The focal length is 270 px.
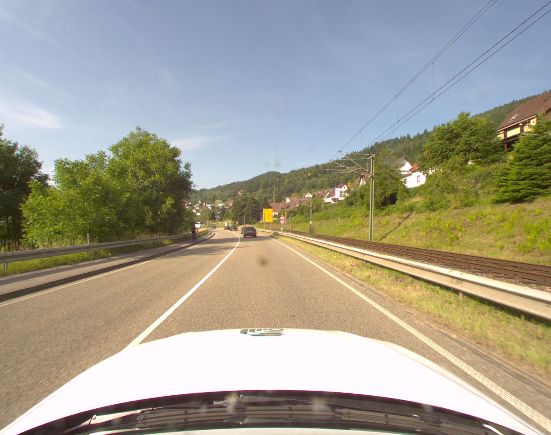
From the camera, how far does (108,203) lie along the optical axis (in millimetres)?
13789

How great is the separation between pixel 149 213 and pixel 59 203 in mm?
11392

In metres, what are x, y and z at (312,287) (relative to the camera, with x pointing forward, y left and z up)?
(6.38, -0.84, -1.64)

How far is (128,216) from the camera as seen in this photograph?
15.0 metres

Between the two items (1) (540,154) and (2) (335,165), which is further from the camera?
(2) (335,165)

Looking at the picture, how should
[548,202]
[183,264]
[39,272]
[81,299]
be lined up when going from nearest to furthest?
[81,299]
[39,272]
[183,264]
[548,202]

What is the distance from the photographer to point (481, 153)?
33392mm

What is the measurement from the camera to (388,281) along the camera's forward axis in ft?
20.3

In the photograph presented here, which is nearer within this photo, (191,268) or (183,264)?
(191,268)

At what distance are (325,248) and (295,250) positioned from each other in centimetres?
306

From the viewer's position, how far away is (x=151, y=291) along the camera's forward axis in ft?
20.0

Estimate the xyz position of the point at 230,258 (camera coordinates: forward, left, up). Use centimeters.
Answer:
(1229, 210, -189)

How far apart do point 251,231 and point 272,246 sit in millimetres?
17550

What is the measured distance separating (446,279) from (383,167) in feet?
109

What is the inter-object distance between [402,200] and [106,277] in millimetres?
31678

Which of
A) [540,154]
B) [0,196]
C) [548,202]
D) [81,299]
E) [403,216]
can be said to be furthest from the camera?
[403,216]

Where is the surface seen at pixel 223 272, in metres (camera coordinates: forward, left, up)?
(8.48, 1.68, -1.74)

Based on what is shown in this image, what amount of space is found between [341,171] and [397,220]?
8499mm

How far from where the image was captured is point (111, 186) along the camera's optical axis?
1591cm

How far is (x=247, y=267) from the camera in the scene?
9.38 m

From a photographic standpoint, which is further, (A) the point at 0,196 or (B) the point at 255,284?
(A) the point at 0,196

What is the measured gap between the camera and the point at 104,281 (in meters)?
7.38

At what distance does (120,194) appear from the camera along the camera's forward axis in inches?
581
